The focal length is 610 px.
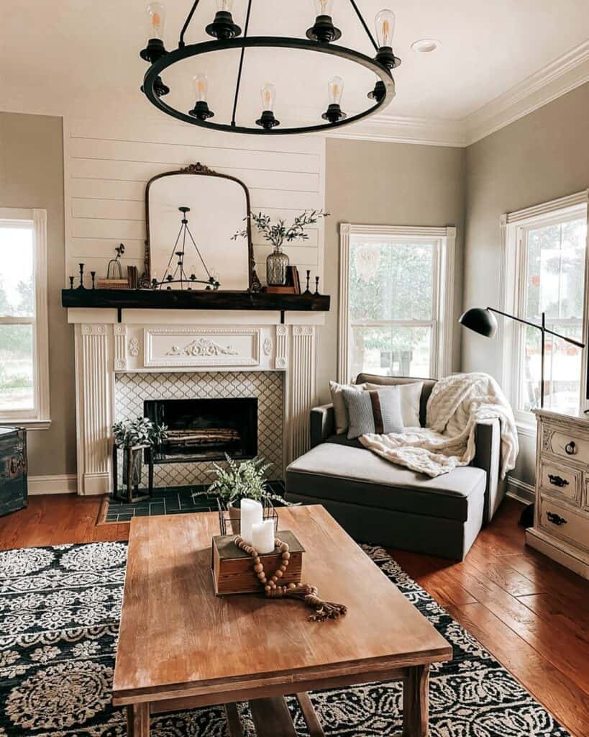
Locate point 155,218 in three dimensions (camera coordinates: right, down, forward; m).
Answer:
(-1.03, -1.11, 4.53)

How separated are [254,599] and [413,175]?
13.1ft

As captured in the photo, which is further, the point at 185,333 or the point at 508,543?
the point at 185,333

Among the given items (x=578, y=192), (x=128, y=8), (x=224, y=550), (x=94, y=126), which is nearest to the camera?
(x=224, y=550)

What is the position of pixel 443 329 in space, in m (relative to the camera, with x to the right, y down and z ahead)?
(1.25, -0.33, 5.16)

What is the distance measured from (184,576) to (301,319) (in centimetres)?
296

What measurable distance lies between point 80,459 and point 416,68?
3.54 meters

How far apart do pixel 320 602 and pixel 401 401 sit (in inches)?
107

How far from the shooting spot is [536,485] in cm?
344

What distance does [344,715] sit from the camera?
79.6 inches

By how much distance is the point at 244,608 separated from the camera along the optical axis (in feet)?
6.01

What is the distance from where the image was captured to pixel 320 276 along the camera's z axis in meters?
4.88

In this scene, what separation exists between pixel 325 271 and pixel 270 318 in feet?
1.97

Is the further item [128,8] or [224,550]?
[128,8]

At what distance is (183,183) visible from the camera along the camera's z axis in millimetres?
4566

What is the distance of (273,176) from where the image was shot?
186 inches

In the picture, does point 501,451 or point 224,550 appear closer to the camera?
point 224,550

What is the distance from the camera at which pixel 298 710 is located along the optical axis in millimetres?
2064

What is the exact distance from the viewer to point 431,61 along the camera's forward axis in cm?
376

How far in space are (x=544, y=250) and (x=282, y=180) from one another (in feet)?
6.55

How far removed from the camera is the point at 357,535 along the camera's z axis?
348 cm

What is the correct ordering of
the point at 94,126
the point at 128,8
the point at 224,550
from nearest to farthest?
the point at 224,550, the point at 128,8, the point at 94,126

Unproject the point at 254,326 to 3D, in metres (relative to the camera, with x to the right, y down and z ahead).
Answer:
(-0.31, -0.33, 4.74)
